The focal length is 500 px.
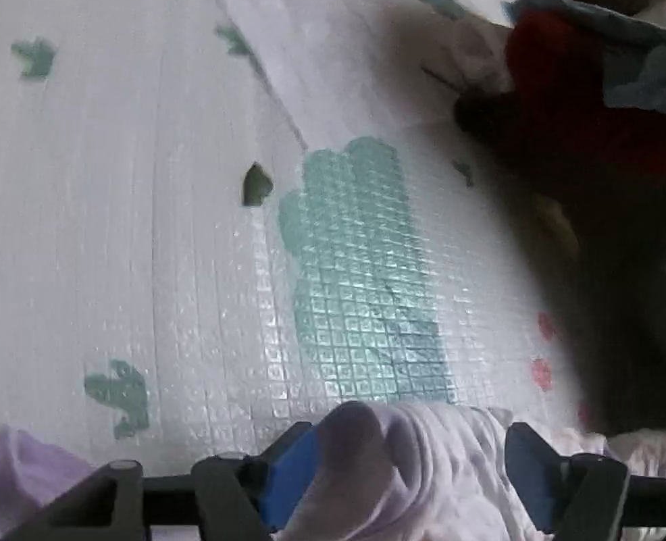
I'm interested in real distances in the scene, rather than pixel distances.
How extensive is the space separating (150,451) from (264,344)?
0.064 meters

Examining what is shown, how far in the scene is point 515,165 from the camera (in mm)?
395

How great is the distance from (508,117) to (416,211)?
0.147 metres

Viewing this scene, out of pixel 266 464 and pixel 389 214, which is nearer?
pixel 266 464

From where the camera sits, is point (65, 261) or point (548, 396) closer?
point (65, 261)

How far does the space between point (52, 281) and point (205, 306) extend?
0.195ft

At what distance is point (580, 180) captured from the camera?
14.35 inches

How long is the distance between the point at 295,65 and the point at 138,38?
10.1cm

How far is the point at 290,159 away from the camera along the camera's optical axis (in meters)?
0.249

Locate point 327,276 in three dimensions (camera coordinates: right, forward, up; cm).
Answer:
(-0.2, 23.3, -0.3)

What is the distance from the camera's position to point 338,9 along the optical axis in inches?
13.57

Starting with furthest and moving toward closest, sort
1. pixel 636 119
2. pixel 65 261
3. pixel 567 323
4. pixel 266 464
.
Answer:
pixel 567 323 > pixel 636 119 > pixel 65 261 > pixel 266 464

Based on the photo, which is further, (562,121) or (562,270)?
(562,270)

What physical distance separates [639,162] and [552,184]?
7.7 cm

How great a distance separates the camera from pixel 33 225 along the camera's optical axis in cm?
15.3

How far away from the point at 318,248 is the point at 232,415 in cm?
9.2

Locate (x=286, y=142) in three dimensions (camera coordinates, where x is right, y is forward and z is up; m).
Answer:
(-0.025, 0.252, 0.065)

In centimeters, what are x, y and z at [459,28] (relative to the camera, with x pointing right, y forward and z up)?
(11.7, 45.4, 24.5)

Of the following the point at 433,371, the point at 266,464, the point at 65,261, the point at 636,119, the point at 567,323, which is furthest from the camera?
the point at 567,323

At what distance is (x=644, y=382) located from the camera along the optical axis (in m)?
0.362

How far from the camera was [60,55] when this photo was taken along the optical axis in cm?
18.3

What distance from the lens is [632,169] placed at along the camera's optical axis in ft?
1.098

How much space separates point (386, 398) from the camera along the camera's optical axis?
226 millimetres
